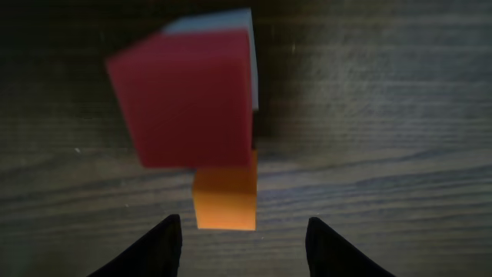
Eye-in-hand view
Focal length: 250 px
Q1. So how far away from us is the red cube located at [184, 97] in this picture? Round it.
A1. 0.05 m

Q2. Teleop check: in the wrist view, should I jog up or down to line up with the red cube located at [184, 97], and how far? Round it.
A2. 0.06 m up

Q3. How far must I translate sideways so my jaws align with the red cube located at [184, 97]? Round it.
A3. 0.01 m to the left

